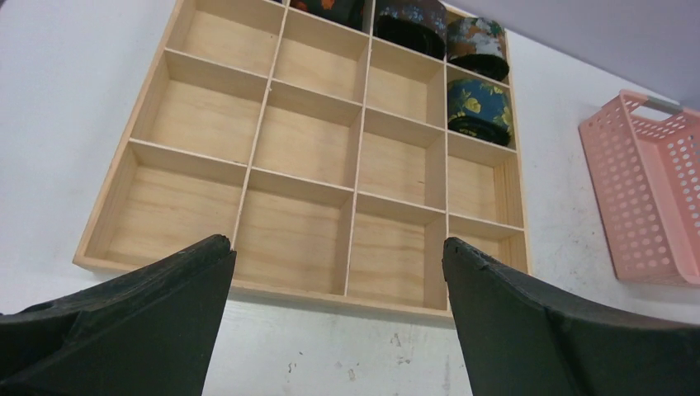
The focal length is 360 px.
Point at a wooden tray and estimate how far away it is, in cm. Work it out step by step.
Location: (290, 152)
Opposite edges: (124, 131), (519, 178)
Span in pixels = sqrt((519 - 124)^2 + (178 - 131)^2) = 398 px
Physical span ≈ 44.9 cm
Distance = focal length * physical span / span in pixels = 360 * 44.9 / 398 = 40.6 cm
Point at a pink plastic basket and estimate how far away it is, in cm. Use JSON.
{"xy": [640, 226], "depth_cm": 49.1}
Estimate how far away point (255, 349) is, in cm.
33.7
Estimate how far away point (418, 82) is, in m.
0.511
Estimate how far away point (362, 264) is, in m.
0.397
